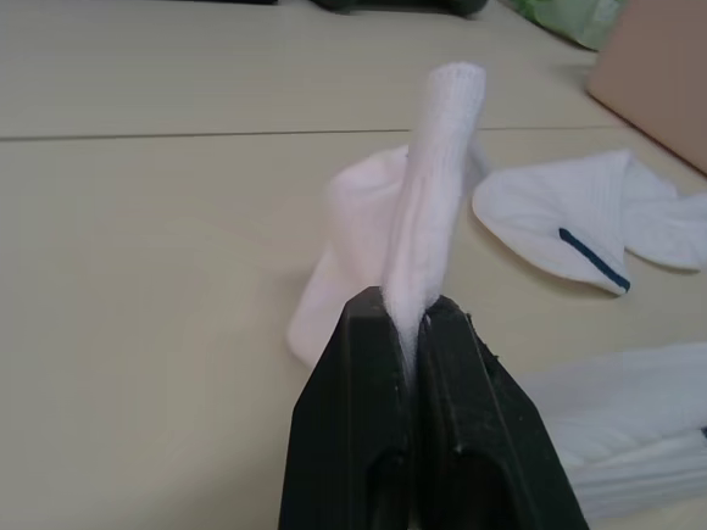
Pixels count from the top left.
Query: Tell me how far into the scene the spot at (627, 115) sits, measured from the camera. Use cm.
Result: 40.2
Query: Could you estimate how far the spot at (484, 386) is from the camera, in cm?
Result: 6.5
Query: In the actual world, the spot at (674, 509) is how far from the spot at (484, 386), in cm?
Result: 11.6
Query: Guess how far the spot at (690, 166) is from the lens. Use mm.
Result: 367
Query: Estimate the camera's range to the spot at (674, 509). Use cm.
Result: 13.8
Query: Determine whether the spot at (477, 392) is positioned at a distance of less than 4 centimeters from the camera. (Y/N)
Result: N.
